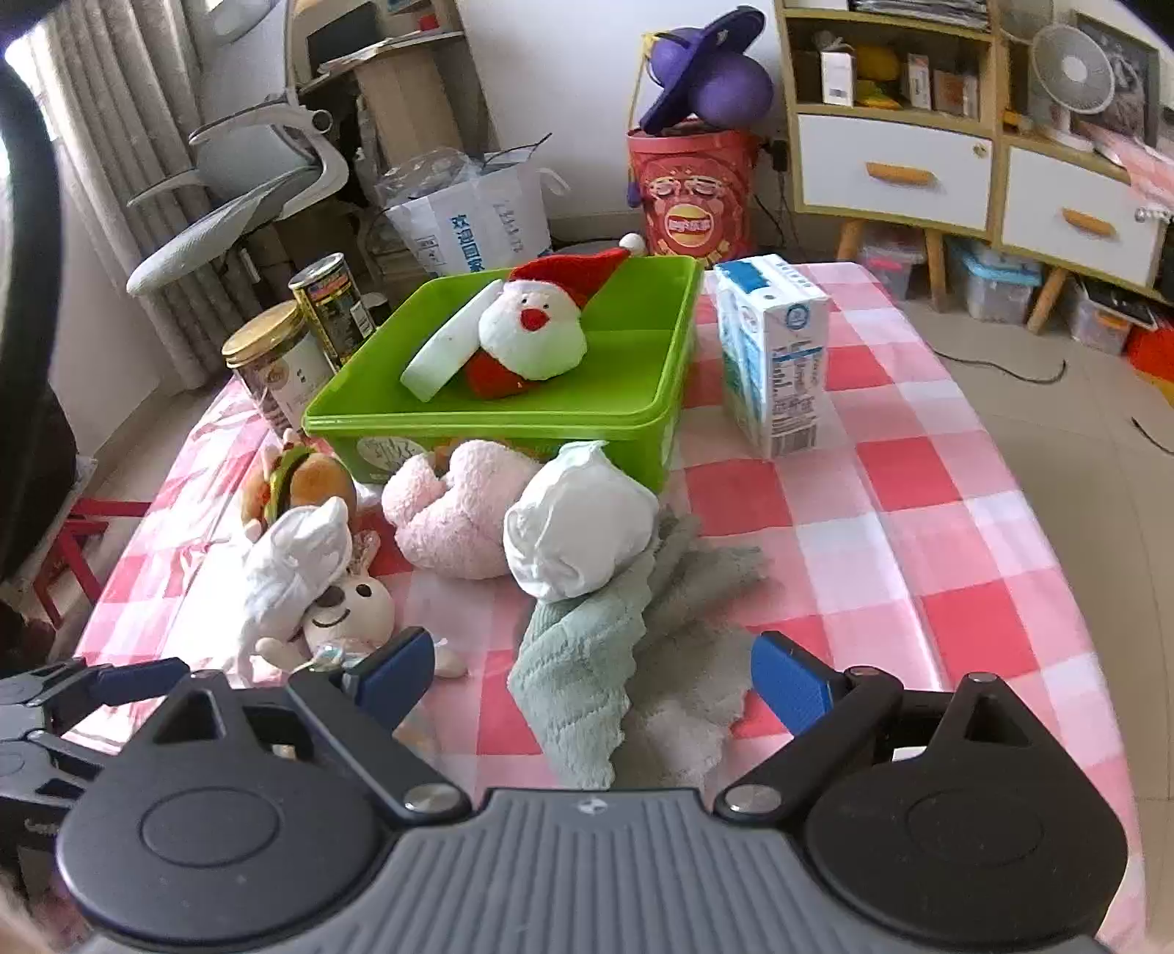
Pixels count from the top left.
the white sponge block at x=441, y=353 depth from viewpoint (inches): 14.8
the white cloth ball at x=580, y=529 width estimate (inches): 2.7
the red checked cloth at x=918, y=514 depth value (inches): 10.4
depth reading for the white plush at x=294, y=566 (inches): 9.3
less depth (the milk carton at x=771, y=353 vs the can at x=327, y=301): milk carton
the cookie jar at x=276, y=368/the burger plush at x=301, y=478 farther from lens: cookie jar
